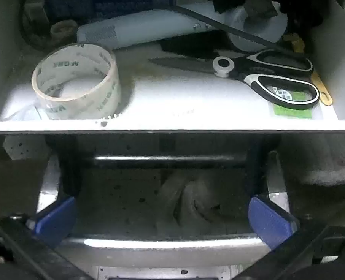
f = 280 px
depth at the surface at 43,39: 328 mm
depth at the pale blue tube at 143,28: 303 mm
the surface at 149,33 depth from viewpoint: 307 mm
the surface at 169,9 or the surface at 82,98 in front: the surface at 82,98
